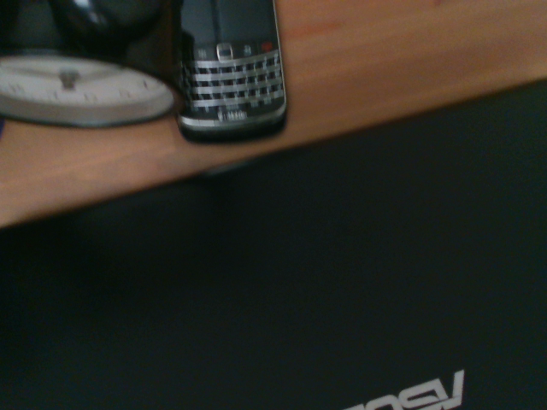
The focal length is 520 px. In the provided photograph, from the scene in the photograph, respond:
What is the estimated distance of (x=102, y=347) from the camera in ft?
0.911

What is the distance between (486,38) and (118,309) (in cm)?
25.5

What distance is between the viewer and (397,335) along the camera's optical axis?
0.303 m

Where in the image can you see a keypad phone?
[230,73]

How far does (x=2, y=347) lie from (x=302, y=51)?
22.4 centimetres

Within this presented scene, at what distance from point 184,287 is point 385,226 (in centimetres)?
11.8

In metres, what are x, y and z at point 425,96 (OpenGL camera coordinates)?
(0.085, 0.059, -0.295)

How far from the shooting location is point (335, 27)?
288 mm

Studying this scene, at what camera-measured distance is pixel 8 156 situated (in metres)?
0.267

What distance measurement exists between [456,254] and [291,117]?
0.411 feet

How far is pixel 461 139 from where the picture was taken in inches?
11.81

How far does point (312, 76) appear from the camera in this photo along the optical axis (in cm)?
28.7

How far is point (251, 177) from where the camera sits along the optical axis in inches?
11.25

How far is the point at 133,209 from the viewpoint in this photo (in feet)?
0.910

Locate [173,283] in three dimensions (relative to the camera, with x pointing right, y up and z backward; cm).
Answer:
(-5.4, -4.5, -28.1)
